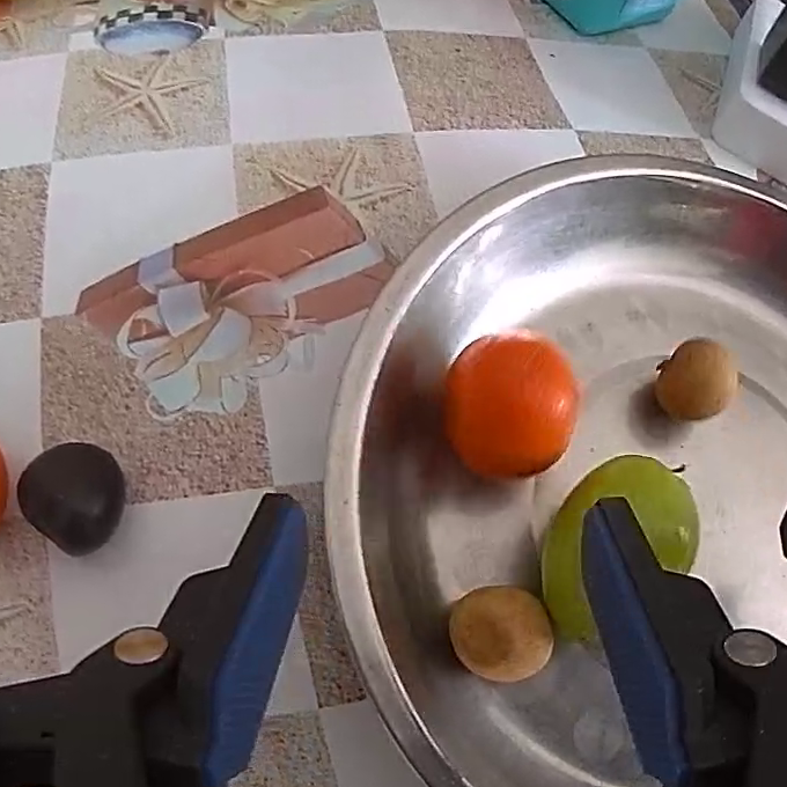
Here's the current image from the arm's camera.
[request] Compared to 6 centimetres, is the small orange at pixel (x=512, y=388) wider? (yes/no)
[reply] No.
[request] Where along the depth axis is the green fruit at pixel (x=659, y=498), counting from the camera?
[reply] The green fruit at pixel (x=659, y=498) sits about 16.9 centimetres away.
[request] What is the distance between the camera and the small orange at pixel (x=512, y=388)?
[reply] 17.8 centimetres.
